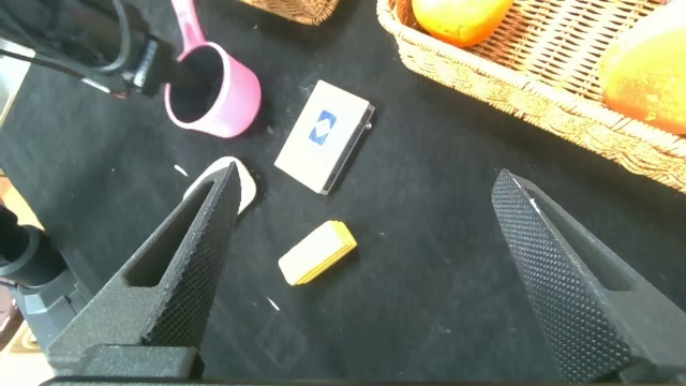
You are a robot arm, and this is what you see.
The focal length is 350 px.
* **point (x=635, y=27) camera distance:** 208 millimeters
* **measured depth of point (x=214, y=113):** 341 millimeters
* **estimated depth of point (x=487, y=314):** 271 millimeters
* **proximity winner point (x=607, y=98) vs point (x=324, y=68):** Point (x=607, y=98)
* **measured depth of point (x=146, y=210):** 453 millimeters
* **depth of point (x=399, y=308):** 301 millimeters
* **estimated 3D distance, point (x=635, y=27) to point (x=214, y=113):** 330 millimeters
